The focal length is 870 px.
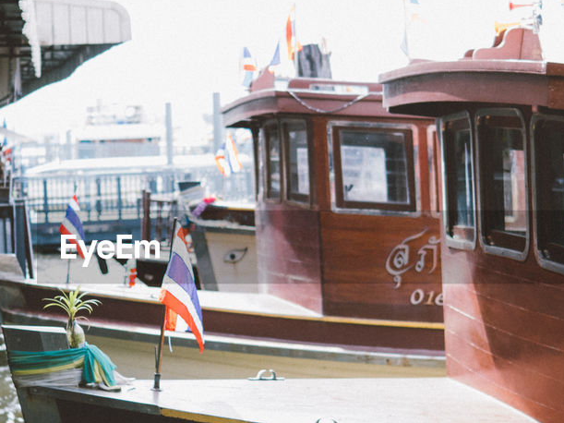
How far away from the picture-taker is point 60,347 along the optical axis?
17.9 ft

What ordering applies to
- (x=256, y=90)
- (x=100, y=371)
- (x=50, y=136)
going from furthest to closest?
1. (x=50, y=136)
2. (x=256, y=90)
3. (x=100, y=371)

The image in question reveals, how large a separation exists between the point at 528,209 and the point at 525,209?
0.08 m

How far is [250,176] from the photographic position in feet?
143

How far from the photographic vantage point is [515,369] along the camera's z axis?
5371mm

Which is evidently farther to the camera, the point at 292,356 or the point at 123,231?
the point at 123,231

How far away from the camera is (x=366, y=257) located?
860 centimetres

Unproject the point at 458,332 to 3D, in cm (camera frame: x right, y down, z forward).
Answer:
(123, 85, 616)

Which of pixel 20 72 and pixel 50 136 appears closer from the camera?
pixel 20 72

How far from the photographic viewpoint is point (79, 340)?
559 centimetres

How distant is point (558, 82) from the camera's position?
4443 millimetres

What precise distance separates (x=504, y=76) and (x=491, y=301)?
4.99 ft

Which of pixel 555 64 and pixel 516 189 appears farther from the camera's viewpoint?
pixel 516 189

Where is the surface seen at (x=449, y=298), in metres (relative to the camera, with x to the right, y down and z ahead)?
(1.19, 0.63, 6.28)

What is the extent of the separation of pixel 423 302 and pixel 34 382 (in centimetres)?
428

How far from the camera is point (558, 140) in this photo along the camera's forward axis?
4992mm

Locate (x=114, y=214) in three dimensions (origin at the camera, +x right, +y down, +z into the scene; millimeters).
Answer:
(-5432, 101, 27693)

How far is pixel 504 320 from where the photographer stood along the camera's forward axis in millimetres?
5469

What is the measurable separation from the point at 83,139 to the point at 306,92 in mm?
35664

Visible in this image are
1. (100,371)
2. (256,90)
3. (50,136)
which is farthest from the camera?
(50,136)

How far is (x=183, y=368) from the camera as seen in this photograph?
828 cm

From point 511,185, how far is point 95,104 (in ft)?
239

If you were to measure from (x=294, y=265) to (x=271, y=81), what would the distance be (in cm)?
211
